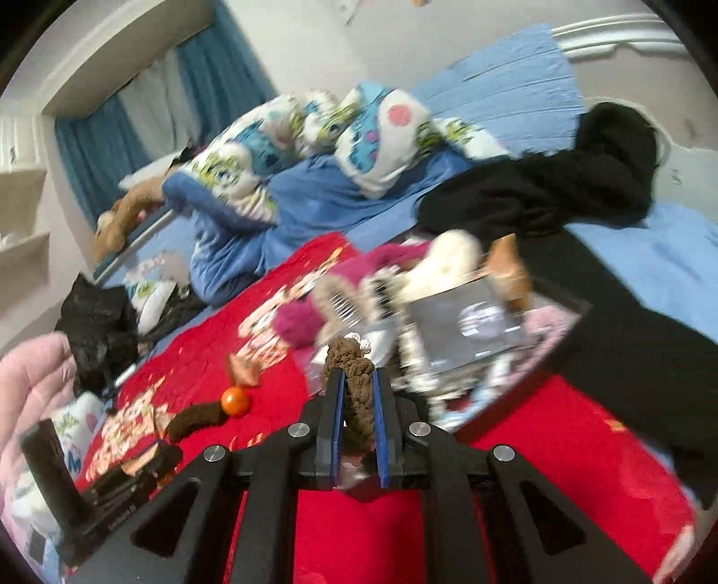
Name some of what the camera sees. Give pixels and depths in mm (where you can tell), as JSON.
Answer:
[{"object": "brown scrunchie", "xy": [355, 382], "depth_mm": 114}, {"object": "black tray", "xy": [557, 355], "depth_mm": 147}, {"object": "black bag", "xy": [99, 328]}]

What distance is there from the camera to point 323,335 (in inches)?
9.97

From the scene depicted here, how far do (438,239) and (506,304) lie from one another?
0.11 m

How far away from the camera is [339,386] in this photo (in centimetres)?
10.3

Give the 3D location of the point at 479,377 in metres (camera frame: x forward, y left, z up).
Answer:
(0.166, -0.081, -0.048)

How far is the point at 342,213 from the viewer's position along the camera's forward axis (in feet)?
2.83

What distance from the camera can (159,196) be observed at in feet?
3.35

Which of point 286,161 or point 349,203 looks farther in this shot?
point 286,161

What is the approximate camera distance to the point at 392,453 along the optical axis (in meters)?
0.07

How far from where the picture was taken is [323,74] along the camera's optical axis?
40.72 inches

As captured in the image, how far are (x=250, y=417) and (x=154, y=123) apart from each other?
221.3 cm

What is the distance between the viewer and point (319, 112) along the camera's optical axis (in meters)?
0.91

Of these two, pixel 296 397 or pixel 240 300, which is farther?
pixel 240 300

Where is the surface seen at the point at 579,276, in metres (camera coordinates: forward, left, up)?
(0.207, -0.219, 0.028)

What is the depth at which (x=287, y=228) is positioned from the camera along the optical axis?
870mm

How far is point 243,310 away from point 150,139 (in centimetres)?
185.2

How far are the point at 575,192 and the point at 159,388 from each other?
2.924 ft

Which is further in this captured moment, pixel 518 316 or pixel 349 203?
pixel 349 203
